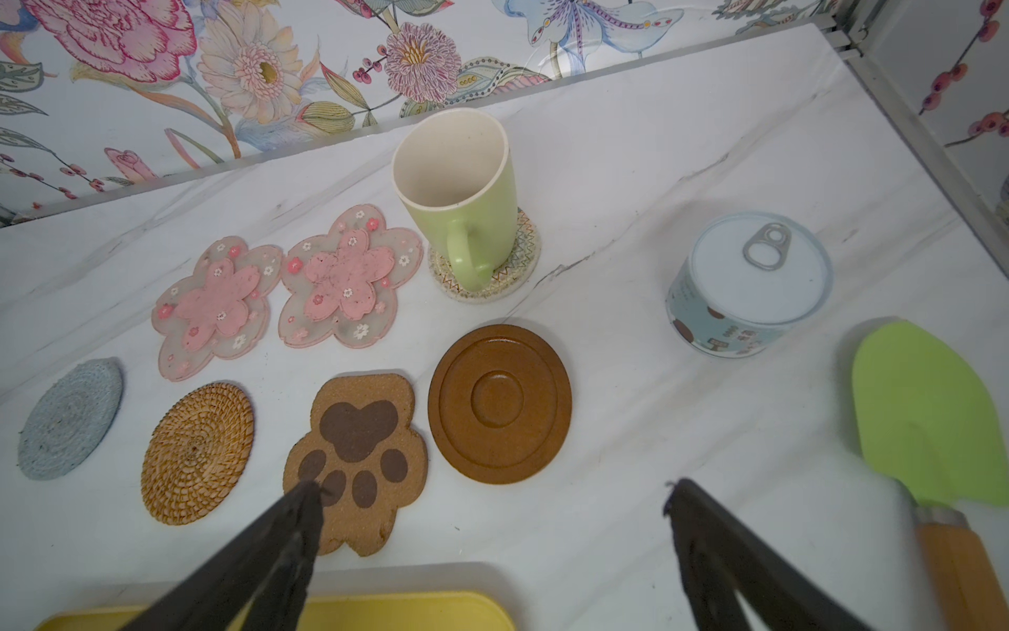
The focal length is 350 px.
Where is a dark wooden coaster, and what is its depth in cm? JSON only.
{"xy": [499, 397], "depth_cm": 26.7}
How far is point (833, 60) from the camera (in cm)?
33.1
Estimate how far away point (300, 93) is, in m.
0.438
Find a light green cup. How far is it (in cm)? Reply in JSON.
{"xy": [453, 176], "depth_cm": 27.6}
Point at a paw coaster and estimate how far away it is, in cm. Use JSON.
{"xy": [362, 452], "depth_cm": 27.3}
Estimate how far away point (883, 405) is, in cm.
21.4
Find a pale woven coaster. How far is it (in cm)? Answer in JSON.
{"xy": [201, 441], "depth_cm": 30.9}
